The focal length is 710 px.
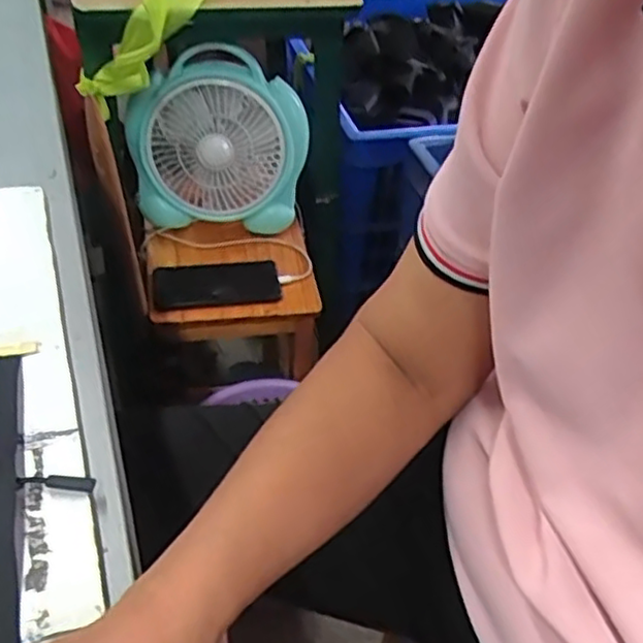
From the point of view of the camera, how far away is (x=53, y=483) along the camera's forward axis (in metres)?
0.36

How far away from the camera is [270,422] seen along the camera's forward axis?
372 millimetres

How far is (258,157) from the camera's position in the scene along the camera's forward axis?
980mm

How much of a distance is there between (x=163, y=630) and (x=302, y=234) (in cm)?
84.2

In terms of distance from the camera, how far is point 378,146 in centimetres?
113.3

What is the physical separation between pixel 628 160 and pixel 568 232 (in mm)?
36

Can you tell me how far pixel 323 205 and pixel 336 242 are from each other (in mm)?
135

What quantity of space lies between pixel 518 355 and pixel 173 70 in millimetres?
731

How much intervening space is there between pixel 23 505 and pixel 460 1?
61.32 inches

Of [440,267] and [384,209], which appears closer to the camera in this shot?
[440,267]

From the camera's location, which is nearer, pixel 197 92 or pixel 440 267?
pixel 440 267

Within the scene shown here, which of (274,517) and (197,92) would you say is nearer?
(274,517)

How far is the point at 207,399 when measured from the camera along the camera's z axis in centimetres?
99.7

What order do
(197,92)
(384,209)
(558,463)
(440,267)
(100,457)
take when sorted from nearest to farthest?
(558,463)
(440,267)
(100,457)
(197,92)
(384,209)

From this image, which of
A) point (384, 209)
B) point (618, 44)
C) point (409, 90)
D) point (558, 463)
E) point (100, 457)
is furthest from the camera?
point (409, 90)

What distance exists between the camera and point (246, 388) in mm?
998

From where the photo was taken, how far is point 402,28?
4.851ft

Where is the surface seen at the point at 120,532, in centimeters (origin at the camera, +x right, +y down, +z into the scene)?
(-10.5, 11.0, 36.7)

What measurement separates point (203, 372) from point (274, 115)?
585 millimetres

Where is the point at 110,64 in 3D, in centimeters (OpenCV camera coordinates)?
(-25.0, -30.4, 84.8)

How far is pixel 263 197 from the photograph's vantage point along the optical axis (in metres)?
1.00

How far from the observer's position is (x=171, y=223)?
39.95 inches

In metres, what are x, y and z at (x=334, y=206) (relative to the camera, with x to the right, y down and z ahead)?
(0.020, -0.177, 1.106)
